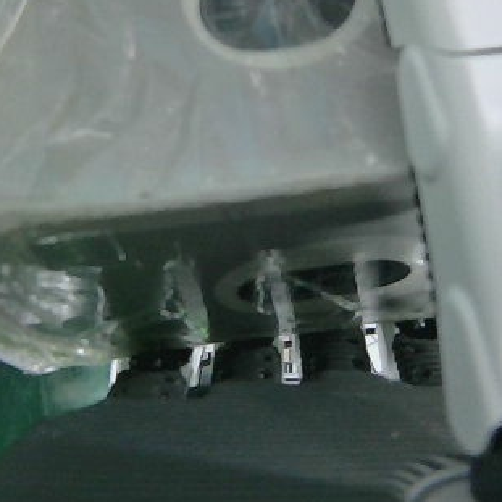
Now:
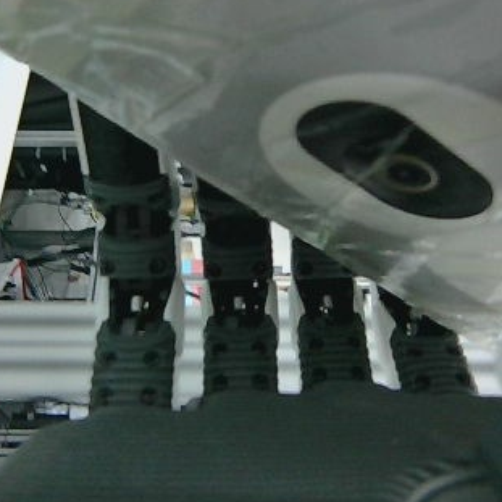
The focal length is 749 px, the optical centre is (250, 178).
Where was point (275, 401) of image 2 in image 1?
on the gripper
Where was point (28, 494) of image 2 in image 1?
on the gripper
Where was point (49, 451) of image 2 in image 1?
on the gripper
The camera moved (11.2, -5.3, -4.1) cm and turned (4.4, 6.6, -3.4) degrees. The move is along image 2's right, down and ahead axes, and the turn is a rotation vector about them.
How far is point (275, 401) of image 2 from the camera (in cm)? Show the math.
Match in image 1: it moves with the camera, so can't triangulate
Estimated depth ≈ 9.4 cm
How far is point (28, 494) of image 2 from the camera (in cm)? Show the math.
Match in image 1: it moves with the camera, so can't triangulate
Estimated depth ≈ 8.1 cm
